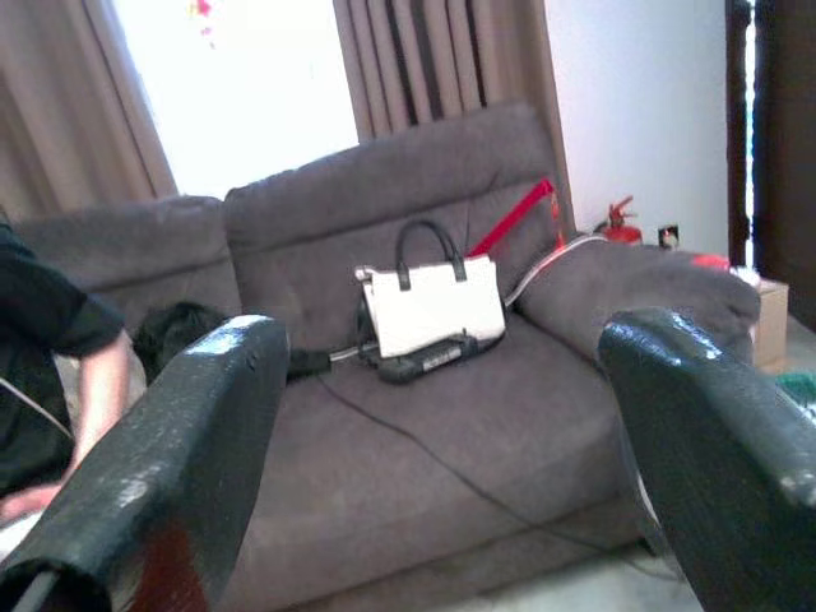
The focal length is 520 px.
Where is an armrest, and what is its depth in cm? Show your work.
Location: (602, 279)
Edges: (524, 292), (755, 320)
Size in the image = sqrt((755 - 524)**2 + (320 - 292)**2) = 233 px
True size ~ 48.4 cm
Distance = focal length * true size / size in the image = 520 * 48.4 / 233 = 108.0 cm
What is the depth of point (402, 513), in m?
0.847
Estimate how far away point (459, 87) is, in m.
1.531
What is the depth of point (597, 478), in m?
0.883
